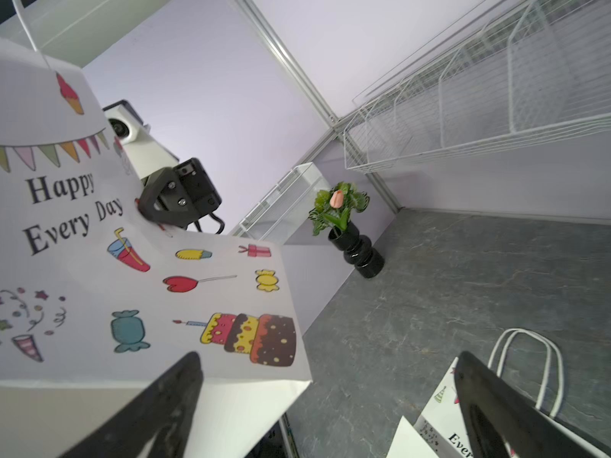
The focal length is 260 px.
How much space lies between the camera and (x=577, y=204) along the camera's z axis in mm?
448

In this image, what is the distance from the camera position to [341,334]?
74.3 centimetres

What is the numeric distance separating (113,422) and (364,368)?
62.9 centimetres

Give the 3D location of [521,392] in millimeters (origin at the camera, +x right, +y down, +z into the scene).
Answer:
(327, 231, 366)

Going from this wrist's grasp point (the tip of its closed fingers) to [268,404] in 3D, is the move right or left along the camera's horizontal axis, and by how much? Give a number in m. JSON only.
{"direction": "left", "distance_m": 0.026}

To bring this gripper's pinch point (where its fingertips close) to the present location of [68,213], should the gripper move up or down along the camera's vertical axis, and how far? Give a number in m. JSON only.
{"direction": "up", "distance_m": 0.058}

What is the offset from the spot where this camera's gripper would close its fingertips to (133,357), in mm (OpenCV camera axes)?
(-89, 9, 34)

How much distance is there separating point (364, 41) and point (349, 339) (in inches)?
27.20

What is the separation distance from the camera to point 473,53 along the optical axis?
38.7 cm

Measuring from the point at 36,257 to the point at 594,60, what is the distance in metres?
0.568

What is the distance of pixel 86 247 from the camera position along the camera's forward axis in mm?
176

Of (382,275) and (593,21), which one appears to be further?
(382,275)

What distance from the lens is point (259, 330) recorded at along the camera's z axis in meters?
0.162

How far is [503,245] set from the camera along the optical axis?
0.544 meters

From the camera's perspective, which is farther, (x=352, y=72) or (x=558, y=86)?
(x=352, y=72)

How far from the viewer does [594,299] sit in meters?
0.369

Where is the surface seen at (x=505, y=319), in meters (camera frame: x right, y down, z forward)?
(0.369, 0.155, 0.446)

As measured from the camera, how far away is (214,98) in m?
0.786

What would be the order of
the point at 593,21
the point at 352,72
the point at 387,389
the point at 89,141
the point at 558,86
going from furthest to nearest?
1. the point at 352,72
2. the point at 387,389
3. the point at 558,86
4. the point at 593,21
5. the point at 89,141

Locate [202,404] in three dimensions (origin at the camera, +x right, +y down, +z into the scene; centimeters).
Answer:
(-4.7, 7.6, 12.5)

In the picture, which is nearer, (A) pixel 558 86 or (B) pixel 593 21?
(B) pixel 593 21

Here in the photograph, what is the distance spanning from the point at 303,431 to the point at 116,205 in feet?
2.085

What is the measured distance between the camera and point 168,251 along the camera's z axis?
0.760 ft

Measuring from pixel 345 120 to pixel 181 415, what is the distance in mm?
816

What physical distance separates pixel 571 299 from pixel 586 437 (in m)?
0.188

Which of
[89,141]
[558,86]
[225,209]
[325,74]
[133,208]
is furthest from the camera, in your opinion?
[225,209]

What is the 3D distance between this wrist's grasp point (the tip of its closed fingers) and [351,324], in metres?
0.691
